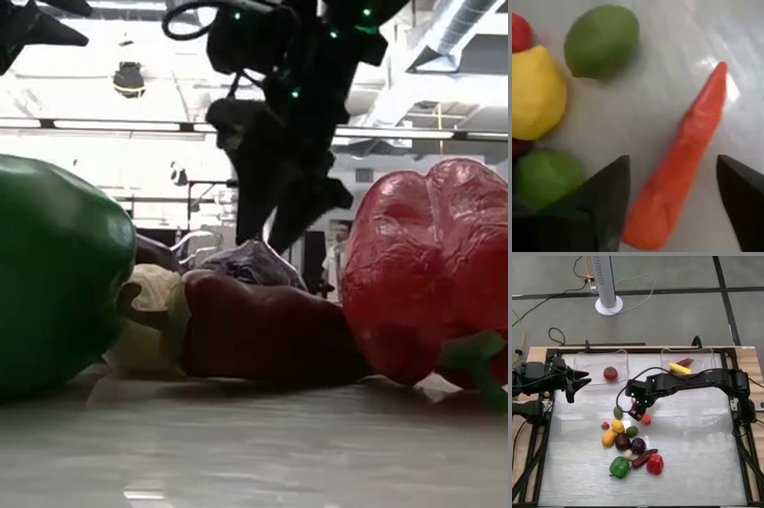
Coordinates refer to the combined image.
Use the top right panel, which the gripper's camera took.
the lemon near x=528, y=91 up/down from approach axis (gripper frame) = 0.024 m up
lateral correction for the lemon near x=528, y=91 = Left
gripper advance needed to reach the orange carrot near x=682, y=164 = 0.037 m
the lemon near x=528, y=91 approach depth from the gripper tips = 0.058 m
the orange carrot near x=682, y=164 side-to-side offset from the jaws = 0.010 m right
